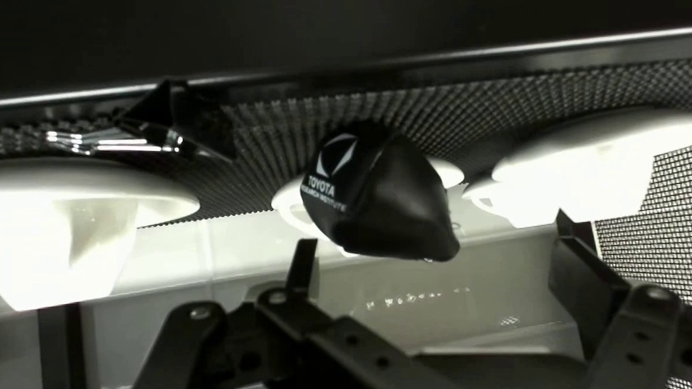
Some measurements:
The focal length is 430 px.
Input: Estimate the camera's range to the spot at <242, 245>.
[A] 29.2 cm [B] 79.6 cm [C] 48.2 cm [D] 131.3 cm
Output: C
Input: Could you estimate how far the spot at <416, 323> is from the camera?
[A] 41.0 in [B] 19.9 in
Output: B
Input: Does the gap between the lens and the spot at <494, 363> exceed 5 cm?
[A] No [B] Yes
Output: B
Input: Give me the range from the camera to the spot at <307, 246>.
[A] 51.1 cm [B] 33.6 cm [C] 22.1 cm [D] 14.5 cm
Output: D
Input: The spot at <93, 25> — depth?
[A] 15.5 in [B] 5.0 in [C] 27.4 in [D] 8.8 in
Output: B
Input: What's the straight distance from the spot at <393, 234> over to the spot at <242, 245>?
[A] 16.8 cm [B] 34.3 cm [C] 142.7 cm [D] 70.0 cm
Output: B
